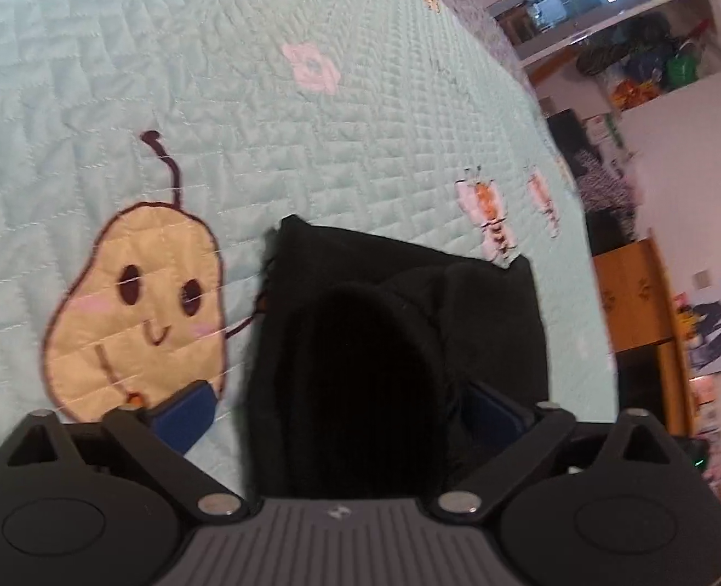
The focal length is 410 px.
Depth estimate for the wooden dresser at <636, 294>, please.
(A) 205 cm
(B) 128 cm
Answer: B
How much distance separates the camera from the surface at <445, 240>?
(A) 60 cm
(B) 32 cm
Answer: B
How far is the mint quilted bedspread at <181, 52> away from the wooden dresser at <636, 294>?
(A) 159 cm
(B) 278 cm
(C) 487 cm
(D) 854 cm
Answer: A
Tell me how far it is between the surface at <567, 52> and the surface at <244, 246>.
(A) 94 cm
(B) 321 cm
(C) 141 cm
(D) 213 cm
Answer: B
